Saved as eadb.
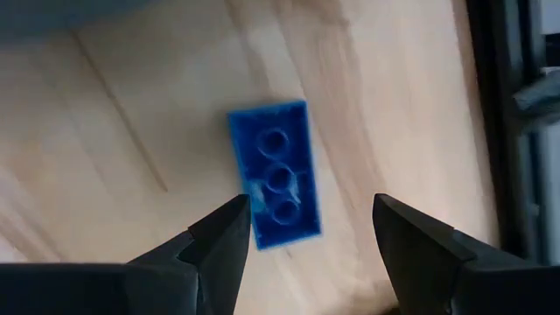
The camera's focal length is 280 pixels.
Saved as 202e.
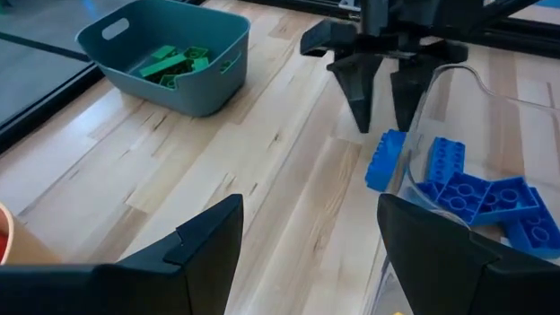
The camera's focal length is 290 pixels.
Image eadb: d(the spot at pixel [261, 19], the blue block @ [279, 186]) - 7 centimeters.
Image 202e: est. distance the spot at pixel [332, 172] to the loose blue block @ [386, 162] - 6 centimeters.
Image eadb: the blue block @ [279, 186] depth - 13 centimeters.
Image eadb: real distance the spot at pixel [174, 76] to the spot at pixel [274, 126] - 5 centimeters.
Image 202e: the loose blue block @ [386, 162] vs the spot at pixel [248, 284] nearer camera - The spot at pixel [248, 284].
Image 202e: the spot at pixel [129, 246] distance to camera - 28 centimeters.
